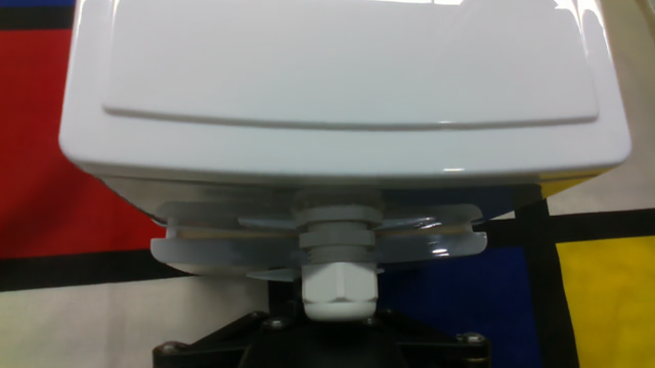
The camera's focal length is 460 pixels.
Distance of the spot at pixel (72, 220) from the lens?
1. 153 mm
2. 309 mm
2. 309 mm
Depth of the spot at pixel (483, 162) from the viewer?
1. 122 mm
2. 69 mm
1. 122 mm
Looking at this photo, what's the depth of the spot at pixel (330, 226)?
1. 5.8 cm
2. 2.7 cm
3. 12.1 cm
3. 12.1 cm
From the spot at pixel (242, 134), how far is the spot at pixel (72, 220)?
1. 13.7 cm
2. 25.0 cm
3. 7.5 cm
2. 25.0 cm
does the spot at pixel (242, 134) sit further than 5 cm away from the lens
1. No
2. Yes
2. Yes
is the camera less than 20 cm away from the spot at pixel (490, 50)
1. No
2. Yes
2. Yes
